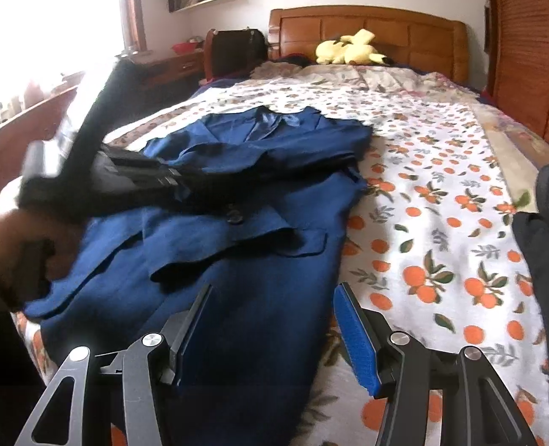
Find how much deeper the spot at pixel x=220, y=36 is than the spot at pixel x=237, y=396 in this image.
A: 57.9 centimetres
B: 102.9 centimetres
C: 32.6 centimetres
B: 102.9 centimetres
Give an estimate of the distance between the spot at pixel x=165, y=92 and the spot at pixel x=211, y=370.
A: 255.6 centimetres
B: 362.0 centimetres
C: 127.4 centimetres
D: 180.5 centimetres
D: 180.5 centimetres
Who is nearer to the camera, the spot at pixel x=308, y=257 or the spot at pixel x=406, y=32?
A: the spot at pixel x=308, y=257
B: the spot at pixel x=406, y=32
A: the spot at pixel x=308, y=257
